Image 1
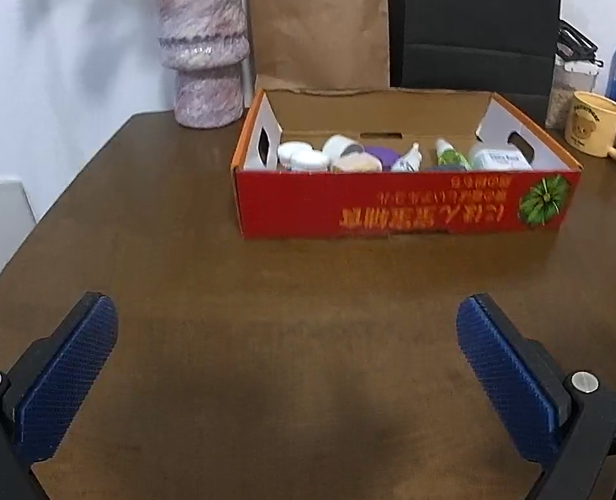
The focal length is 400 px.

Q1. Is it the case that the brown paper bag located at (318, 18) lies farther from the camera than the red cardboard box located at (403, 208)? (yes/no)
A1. Yes.

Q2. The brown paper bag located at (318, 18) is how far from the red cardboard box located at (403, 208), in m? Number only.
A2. 0.334

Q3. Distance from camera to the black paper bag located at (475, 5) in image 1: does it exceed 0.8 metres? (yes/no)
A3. No.

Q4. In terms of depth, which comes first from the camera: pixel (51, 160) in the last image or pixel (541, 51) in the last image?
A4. pixel (541, 51) in the last image

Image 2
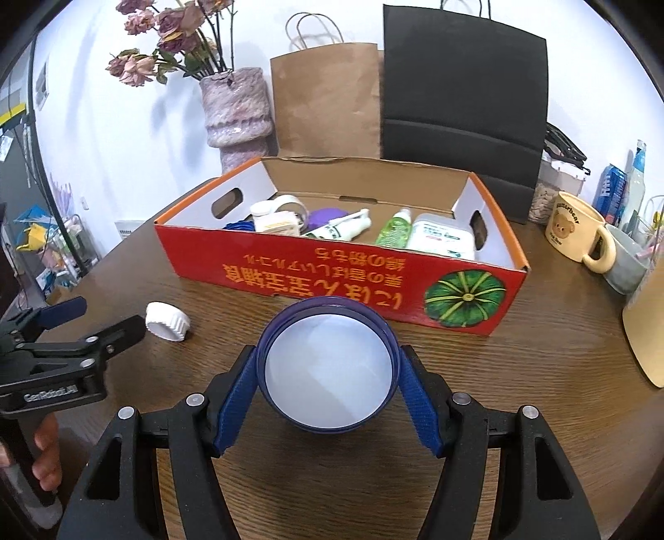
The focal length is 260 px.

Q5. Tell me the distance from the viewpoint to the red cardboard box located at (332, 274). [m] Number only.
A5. 0.180

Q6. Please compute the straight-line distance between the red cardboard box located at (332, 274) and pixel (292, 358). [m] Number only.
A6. 0.076

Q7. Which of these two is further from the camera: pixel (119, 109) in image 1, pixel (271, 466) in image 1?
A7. pixel (119, 109) in image 1

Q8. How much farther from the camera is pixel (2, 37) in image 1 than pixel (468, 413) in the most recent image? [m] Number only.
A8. 0.457

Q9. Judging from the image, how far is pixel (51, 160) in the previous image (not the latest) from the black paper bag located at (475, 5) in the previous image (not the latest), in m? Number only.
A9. 0.826

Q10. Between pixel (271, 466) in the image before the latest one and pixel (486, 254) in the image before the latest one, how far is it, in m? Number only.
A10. 0.250

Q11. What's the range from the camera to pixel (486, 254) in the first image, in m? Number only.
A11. 0.337

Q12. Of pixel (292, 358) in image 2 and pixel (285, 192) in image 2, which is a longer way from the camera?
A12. pixel (285, 192) in image 2

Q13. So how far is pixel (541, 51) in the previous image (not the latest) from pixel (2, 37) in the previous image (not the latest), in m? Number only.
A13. 0.950

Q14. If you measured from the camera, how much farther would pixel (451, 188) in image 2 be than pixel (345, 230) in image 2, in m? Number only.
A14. 0.054

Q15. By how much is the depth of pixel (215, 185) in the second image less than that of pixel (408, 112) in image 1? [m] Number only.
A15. 0.220

